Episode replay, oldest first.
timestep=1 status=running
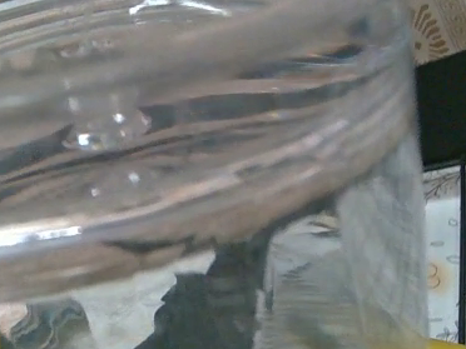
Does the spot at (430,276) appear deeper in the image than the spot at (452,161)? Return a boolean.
false
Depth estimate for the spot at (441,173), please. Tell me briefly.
The spot at (441,173) sits about 9.9 inches away.
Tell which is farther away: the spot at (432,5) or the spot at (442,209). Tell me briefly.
The more distant is the spot at (432,5).
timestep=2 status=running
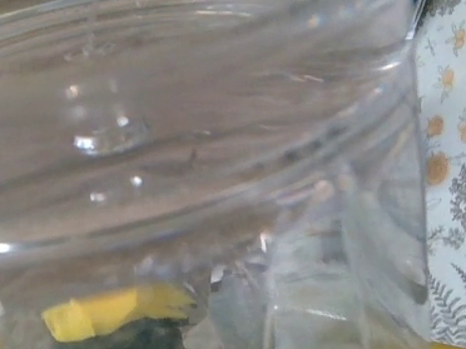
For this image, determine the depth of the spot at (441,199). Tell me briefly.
I'd say 17.4 inches.
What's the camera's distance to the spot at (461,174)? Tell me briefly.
That's 16.7 inches.
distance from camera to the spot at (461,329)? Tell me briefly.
Depth: 15.9 inches.
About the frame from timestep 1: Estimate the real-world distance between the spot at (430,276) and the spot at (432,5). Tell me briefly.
It comes to 7.7 inches.
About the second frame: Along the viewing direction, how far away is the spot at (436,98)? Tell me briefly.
The camera is 18.3 inches from the spot at (436,98).
